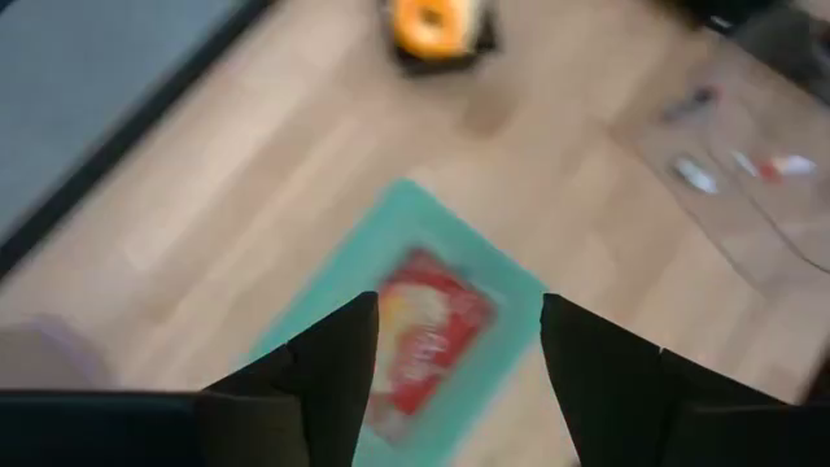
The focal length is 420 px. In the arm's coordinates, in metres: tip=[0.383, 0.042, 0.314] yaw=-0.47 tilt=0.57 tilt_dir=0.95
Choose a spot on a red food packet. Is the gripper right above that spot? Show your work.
Red food packet: at (428, 330)
Going straight down, the gripper lands at: (402, 324)
Gap right in the image ≈ 0.026 m
Gap up in the image ≈ -0.006 m
Image right, in the arm's axes = (cos(yaw), sin(yaw)) = (cos(-0.47), sin(-0.47)) = (0.892, -0.453)
Image up, in the arm's axes = (-sin(yaw), cos(yaw)) = (0.453, 0.892)
Move = gap right * image right + gap up * image up = 0.026 * (0.892, -0.453) + (-0.006) * (0.453, 0.892) = (0.020, -0.017) m
New position = tip + move = (0.383, 0.042) + (0.020, -0.017) = (0.403, 0.025) m
Distance to move = sqrt(0.020^2 + (-0.017)^2) = 0.026 m
Lined up (within 0.02 m)? 0.026 >= 0.02, so no
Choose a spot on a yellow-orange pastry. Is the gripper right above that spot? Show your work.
Yellow-orange pastry: at (435, 23)
Going straight down, the gripper lands at: (402, 324)
Gap right in the image ≈ 0.029 m
Gap up in the image ≈ 0.290 m
Image right, in the arm's axes = (cos(yaw), sin(yaw)) = (cos(-0.47), sin(-0.47)) = (0.892, -0.453)
Image up, in the arm's axes = (-sin(yaw), cos(yaw)) = (0.453, 0.892)
Move = gap right * image right + gap up * image up = 0.029 * (0.892, -0.453) + 0.290 * (0.453, 0.892) = (0.157, 0.246) m
New position = tip + move = (0.383, 0.042) + (0.157, 0.246) = (0.540, 0.288) m
Distance to move = sqrt(0.157^2 + 0.246^2) = 0.292 m
Lined up (within 0.02 m)? 0.292 >= 0.02, so no
